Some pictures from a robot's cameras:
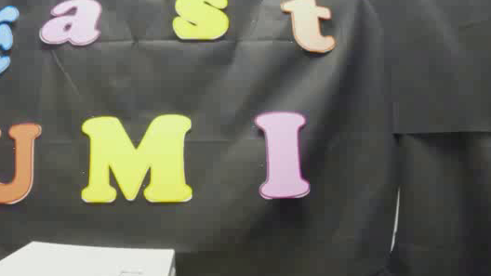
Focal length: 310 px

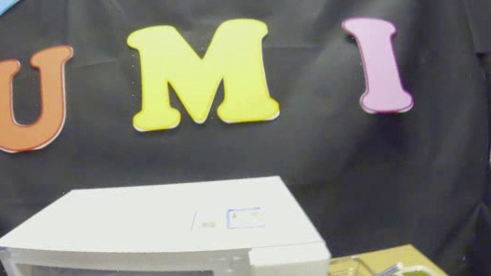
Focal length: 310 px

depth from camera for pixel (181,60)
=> Around 71.5 cm.
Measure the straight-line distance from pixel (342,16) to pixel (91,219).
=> Around 80.2 cm.
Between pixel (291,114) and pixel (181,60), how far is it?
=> Around 30.9 cm.
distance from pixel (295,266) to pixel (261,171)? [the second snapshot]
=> Around 48.6 cm.
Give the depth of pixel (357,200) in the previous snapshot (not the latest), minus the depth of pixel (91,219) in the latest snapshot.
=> 64.1 cm.
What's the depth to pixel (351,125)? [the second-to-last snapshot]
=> Around 101.2 cm.
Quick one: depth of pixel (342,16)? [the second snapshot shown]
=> Around 74.2 cm.
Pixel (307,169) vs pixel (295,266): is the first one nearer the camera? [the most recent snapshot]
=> No.
